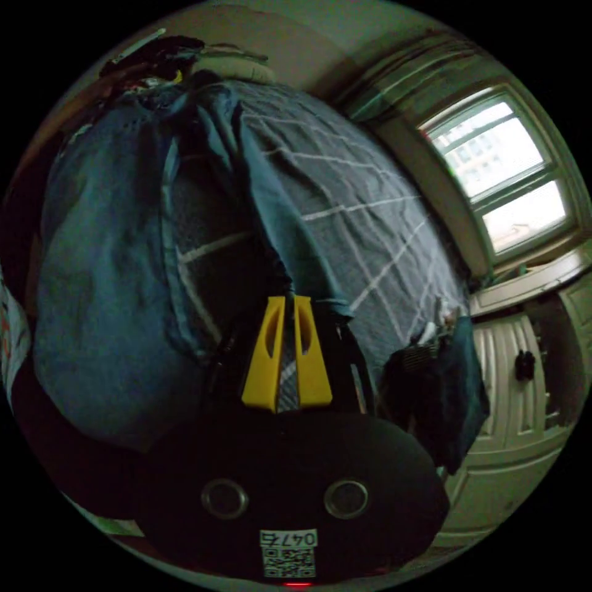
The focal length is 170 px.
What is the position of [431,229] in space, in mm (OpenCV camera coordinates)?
(1133, -597, 1152)

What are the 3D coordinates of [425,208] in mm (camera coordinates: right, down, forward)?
(1256, -907, 1306)

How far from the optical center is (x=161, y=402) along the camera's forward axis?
137 mm

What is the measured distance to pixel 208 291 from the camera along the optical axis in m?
0.207

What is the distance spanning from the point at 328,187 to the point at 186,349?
50.7cm

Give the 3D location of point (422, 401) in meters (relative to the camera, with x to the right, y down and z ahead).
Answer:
(0.256, 0.207, 0.267)

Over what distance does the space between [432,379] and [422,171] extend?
2.119 m

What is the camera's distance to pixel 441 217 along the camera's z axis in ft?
4.595

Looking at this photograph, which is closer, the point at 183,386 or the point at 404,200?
the point at 183,386

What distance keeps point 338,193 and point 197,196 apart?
0.399 meters

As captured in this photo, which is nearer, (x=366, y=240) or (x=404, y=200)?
(x=366, y=240)

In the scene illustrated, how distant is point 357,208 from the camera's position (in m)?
0.495

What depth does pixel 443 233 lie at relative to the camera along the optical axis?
145.9 centimetres

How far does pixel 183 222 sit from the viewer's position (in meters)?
0.200

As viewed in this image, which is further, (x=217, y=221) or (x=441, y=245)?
(x=441, y=245)

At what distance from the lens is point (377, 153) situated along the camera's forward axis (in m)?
1.010

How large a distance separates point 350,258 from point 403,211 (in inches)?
29.64

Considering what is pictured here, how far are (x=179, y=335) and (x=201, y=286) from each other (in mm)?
69

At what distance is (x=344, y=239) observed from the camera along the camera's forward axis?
403 mm

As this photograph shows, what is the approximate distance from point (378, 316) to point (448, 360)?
0.196 m

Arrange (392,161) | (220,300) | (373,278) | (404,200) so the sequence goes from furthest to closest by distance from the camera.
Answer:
(392,161), (404,200), (373,278), (220,300)

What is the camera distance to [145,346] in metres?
0.144

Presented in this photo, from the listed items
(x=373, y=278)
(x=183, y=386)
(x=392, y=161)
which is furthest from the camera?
(x=392, y=161)
